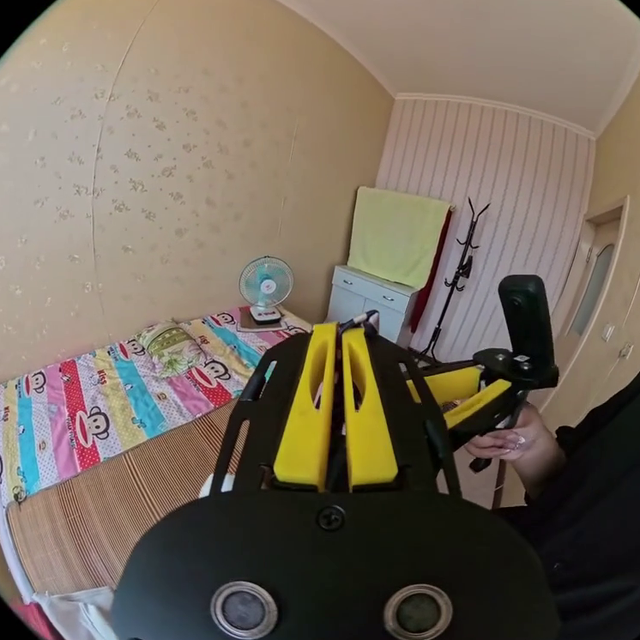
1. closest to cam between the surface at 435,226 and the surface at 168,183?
Going with the surface at 168,183.
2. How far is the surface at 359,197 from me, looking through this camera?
Roughly 2.50m.
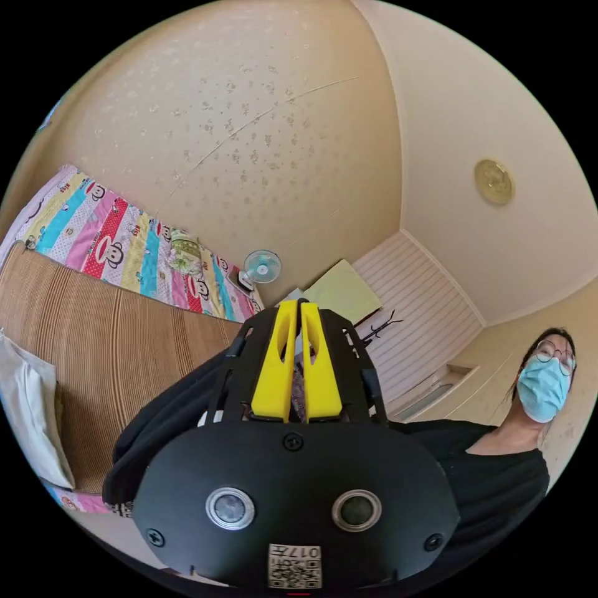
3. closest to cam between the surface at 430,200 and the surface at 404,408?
Going with the surface at 430,200.
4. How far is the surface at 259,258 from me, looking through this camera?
Roughly 1.66m.
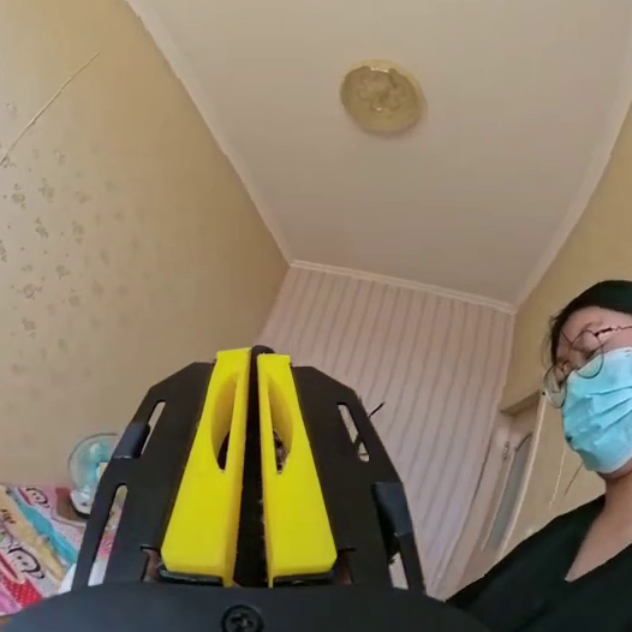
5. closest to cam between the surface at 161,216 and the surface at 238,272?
Going with the surface at 161,216.
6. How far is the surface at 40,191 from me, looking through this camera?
Roughly 1.15m.
